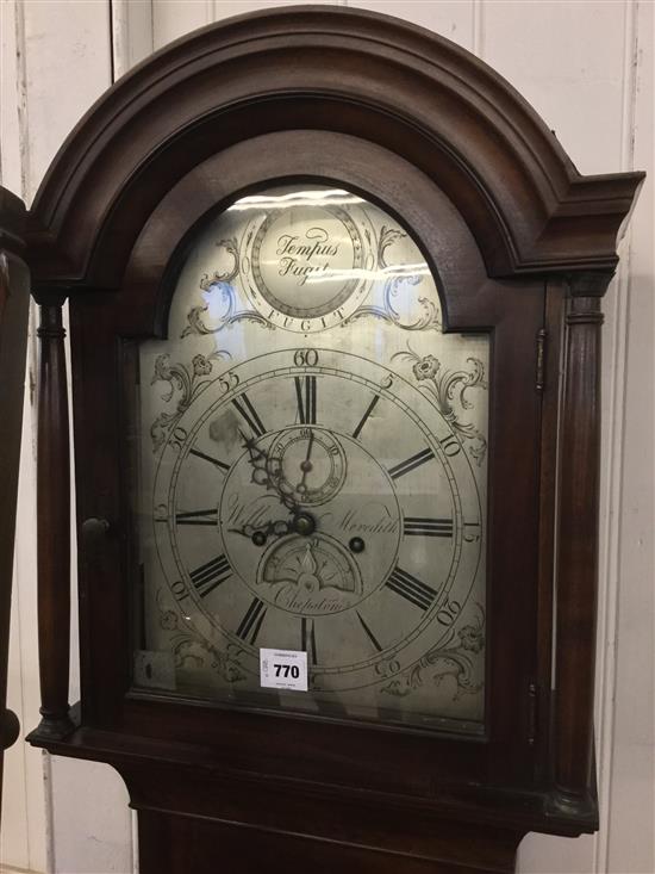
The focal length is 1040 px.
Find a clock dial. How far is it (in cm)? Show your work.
Pixel: (313, 468)
Endpoints: (285, 191), (342, 716)
Size in the image = sqrt((342 - 285)^2 + (716 - 191)^2) = 528 px
Real size ≈ 44.8 cm
Depth = focal length * real size / size in the image = 1040 * 44.8 / 528 = 88.2 cm
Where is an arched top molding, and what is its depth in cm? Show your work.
Pixel: (323, 97)
Endpoints: (70, 135), (642, 178)
Size in the image = sqrt((642 - 70)^2 + (178 - 135)^2) = 574 px
Real size ≈ 45.1 cm
Depth = focal length * real size / size in the image = 1040 * 45.1 / 574 = 81.7 cm
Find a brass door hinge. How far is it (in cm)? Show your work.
Pixel: (532, 713)
Endpoints: (531, 745), (532, 682)
Size in the image = sqrt((532 - 531)^2 + (745 - 682)^2) = 63 px
Real size ≈ 5.0 cm
Depth = focal length * real size / size in the image = 1040 * 5.0 / 63 = 82.5 cm
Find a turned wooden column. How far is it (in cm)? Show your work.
Pixel: (576, 546)
Endpoints: (572, 809), (586, 274)
Size in the image = sqrt((586 - 572)^2 + (809 - 274)^2) = 535 px
Real size ≈ 41.5 cm
Depth = focal length * real size / size in the image = 1040 * 41.5 / 535 = 80.7 cm
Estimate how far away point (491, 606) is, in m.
0.84
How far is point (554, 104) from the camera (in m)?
1.06
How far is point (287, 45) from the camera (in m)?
0.81
